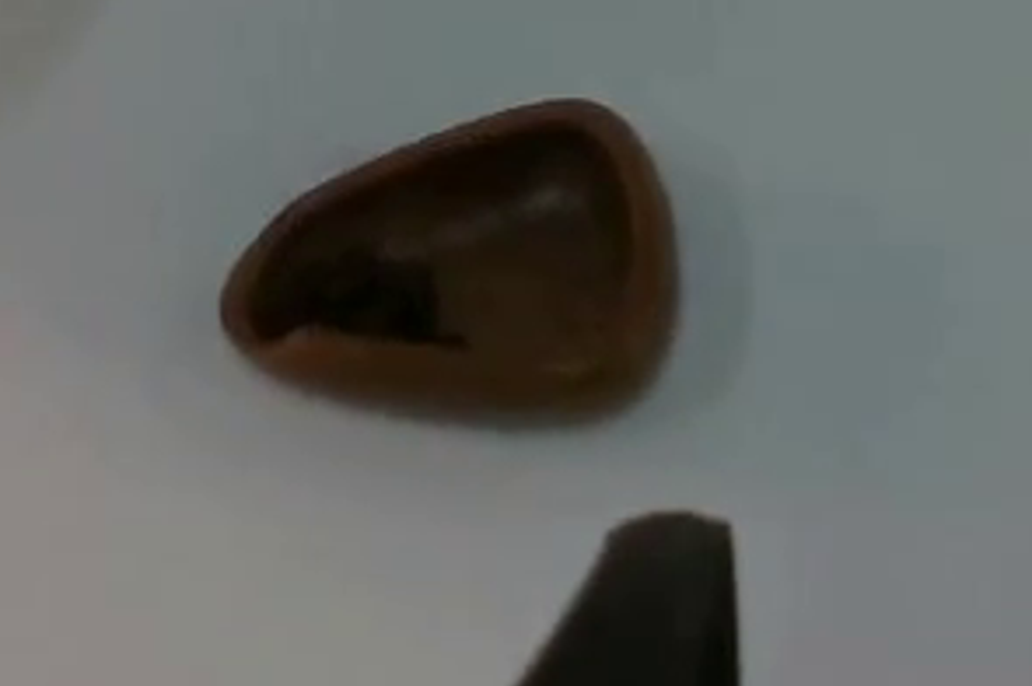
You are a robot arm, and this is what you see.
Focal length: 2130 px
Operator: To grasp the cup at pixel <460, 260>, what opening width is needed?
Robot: Somewhere near 94mm.
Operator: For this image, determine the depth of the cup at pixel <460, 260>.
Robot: Close to 468mm.
